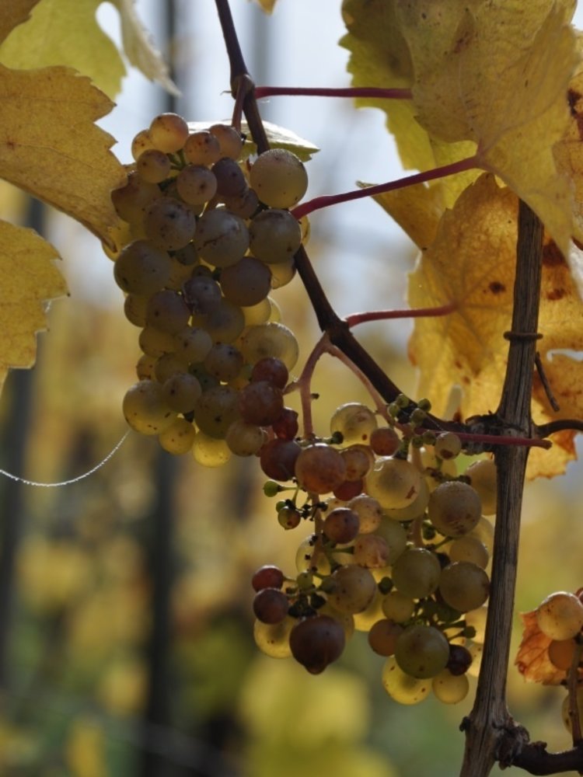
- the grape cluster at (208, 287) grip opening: 0.04 meters.
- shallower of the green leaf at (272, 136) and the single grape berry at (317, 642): The single grape berry.
